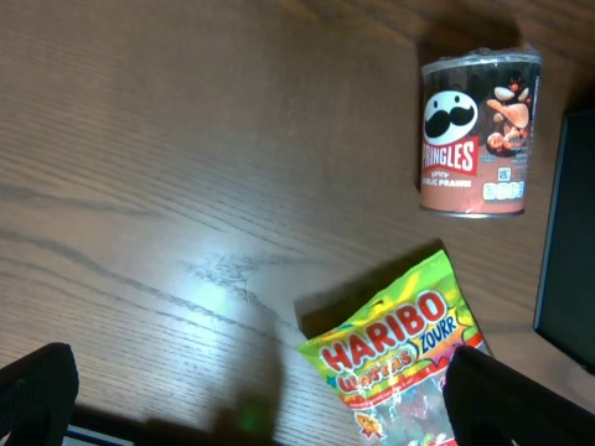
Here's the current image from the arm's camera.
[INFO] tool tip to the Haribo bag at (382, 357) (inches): 10.3
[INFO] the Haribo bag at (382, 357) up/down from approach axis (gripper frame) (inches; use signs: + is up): -6.6
